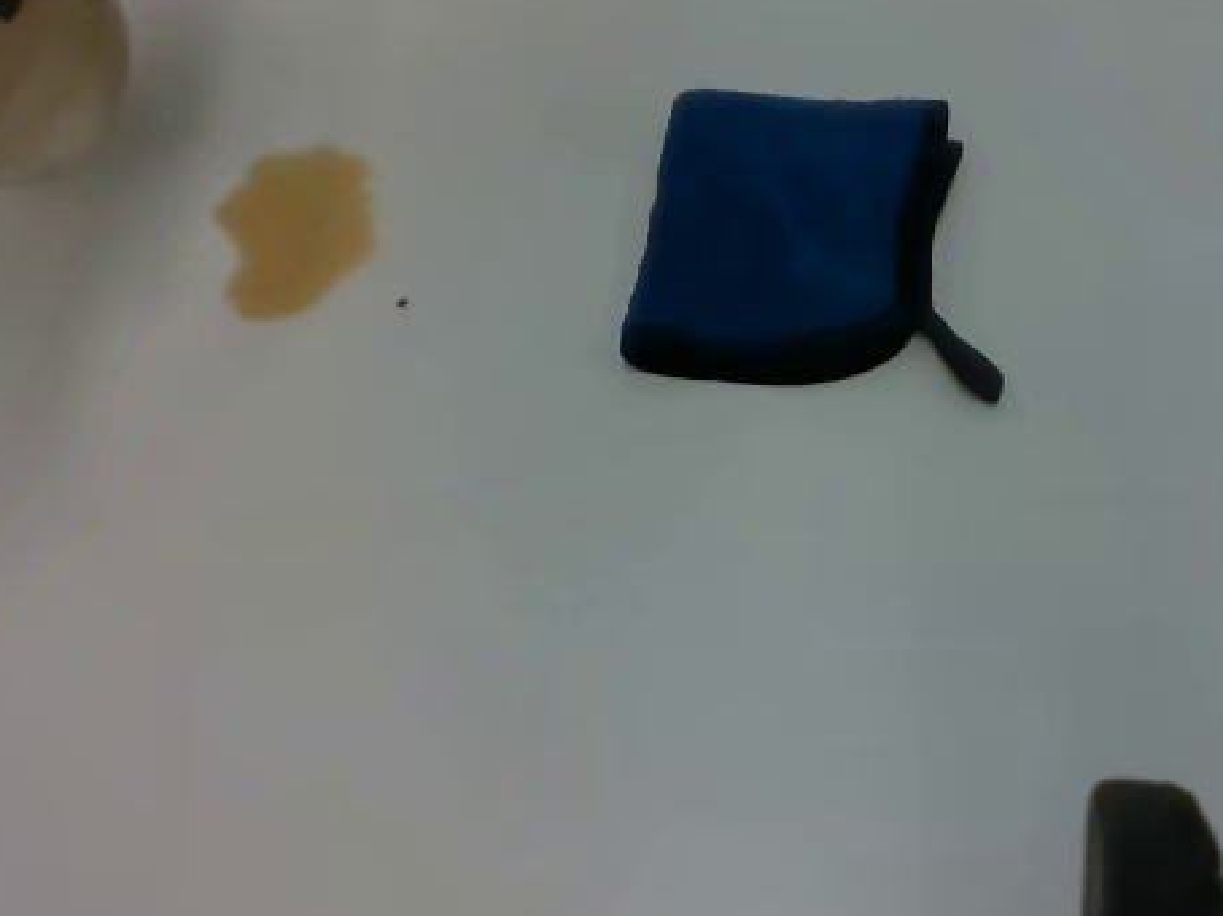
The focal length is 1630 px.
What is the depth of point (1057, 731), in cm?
49.6
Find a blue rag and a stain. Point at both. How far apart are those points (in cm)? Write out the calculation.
Blue rag: at (796, 216), depth ≈ 59.0 cm
Stain: at (297, 216), depth ≈ 61.3 cm
Difference in the image plane ≈ 18.6 cm
Depth difference = 61.3 - 59.0 = 2.3 cm
Total distance = √(difference in the image plane² + depth difference²) = √(18.6² + 2.3²) = 18.7 cm
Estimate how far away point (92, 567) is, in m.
0.54
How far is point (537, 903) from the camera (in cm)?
47.4
